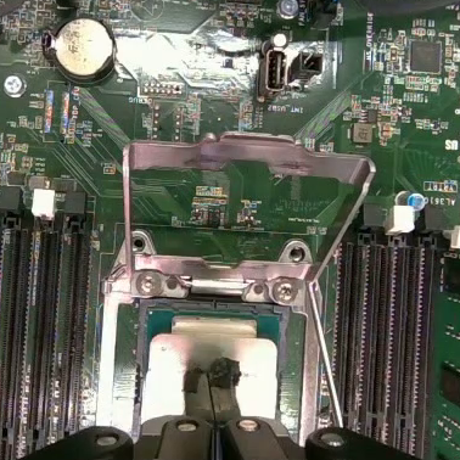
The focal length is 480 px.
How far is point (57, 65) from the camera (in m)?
0.168
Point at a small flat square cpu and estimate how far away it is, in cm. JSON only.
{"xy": [170, 370], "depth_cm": 16.0}
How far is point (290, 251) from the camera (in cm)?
17.1
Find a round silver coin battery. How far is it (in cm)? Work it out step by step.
Pixel: (85, 48)
Opposite edges: (60, 26), (109, 74)
Span in the image = sqrt((109 - 60)^2 + (74 - 26)^2) = 69 px
True span ≈ 2.3 cm
Depth = focal length * true span / span in the image = 480 * 2.3 / 69 = 16.0 cm
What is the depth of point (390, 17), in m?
0.177
